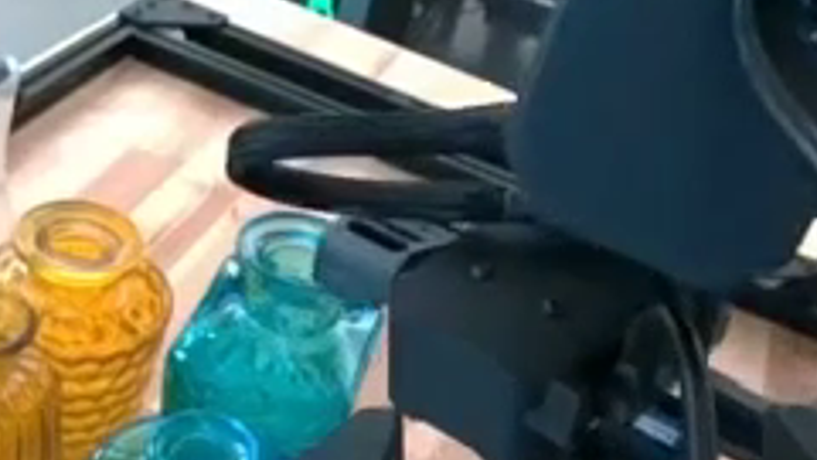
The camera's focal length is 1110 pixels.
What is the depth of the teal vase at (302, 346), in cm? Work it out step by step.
Real span: about 6.4 cm
Endpoints: (204, 294), (363, 379)
Span in the image = sqrt((363 - 204)^2 + (379 - 294)^2) = 180 px
Depth = focal length * real span / span in the image = 1110 * 6.4 / 180 = 39.5 cm
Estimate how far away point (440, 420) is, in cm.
26.1
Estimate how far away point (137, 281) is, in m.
0.407
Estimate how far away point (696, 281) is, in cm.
20.6
